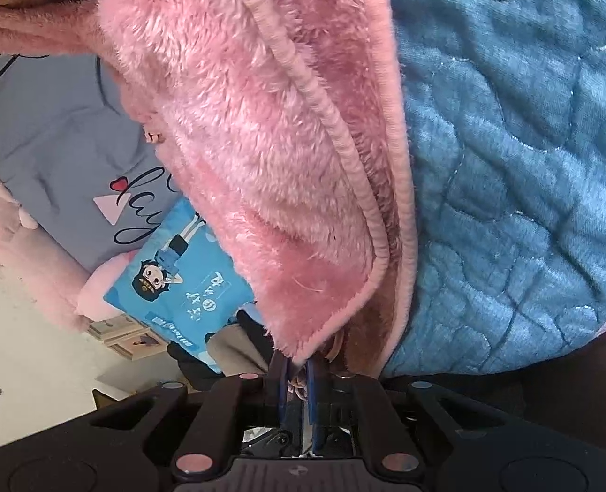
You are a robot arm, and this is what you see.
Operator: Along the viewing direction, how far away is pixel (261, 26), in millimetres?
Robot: 67 millimetres
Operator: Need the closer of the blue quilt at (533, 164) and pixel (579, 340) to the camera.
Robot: the blue quilt at (533, 164)
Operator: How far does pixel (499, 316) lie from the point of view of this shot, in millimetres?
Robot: 123 millimetres
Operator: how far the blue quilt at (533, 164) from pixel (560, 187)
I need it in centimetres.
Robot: 0.9 centimetres
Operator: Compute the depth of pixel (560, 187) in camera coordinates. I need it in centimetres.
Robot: 6.7 centimetres
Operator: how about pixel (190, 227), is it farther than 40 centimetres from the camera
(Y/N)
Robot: Y
